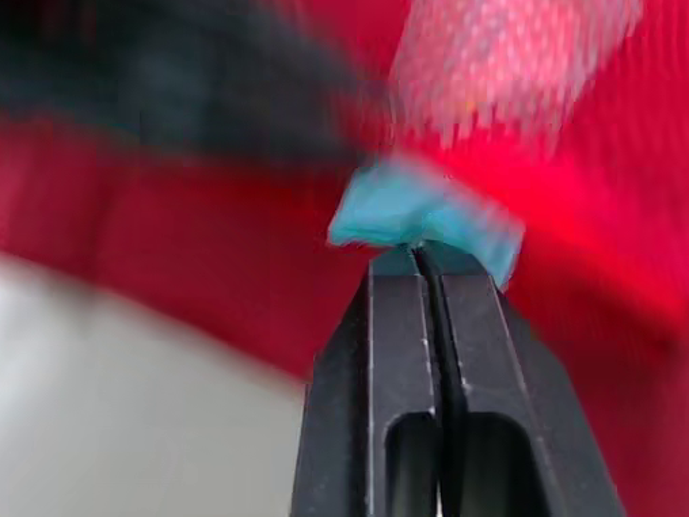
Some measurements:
Please tell me the depth of the point at 490,335 as seen from the camera. Measure in cm. Reply in plain English.
About 6.4 centimetres.
Please tell me the depth of the point at 434,246 as seen from the camera. Measure in cm. Reply in plain English.
About 8.4 centimetres.
Please tell me the depth of the teal scrap at 418,216 as seen from the camera. Measure in cm. Reply in plain English.
About 9.1 centimetres.
Please tell me the depth of the point at 505,37 as seen from the camera. Measure in cm. Reply in plain English.
About 10.9 centimetres.
Please tell me the depth of the point at 75,415 as seen from the camera. Measure in cm. Reply in plain English.
About 12.1 centimetres.
